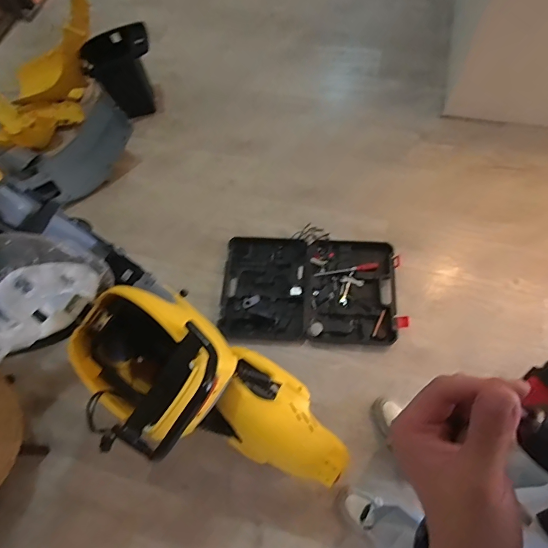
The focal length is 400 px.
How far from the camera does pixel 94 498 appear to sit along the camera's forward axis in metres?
1.304

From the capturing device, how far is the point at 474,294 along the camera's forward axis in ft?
5.074

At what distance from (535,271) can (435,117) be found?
0.844 metres

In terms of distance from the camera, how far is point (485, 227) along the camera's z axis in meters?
1.686

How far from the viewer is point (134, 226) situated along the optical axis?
1.649m

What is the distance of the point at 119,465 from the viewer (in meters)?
1.331

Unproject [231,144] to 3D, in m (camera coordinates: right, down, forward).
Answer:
(-0.187, -0.572, 1.752)

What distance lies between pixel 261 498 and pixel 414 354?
2.359ft

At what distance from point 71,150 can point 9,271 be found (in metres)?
1.361

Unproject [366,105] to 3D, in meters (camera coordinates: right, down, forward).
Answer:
(0.444, -0.809, 1.903)

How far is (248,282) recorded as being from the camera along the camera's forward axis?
1.553m

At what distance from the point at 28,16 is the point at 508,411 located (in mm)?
2891

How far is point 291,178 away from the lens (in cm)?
176.4

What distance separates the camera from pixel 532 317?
1.508 metres

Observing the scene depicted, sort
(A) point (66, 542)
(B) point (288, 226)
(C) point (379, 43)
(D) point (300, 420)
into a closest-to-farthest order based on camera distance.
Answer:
1. (D) point (300, 420)
2. (A) point (66, 542)
3. (B) point (288, 226)
4. (C) point (379, 43)

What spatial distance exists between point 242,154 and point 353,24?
32.61 inches

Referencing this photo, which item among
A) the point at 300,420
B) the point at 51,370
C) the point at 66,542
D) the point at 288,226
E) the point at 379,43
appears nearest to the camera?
the point at 300,420

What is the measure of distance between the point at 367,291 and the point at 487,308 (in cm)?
45.7

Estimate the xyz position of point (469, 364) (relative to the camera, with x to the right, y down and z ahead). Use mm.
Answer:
(689, 319, 1407)

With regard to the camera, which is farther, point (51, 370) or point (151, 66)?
point (151, 66)

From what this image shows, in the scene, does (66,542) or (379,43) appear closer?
(66,542)

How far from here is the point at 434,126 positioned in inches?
74.54

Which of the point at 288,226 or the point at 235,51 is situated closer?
the point at 288,226
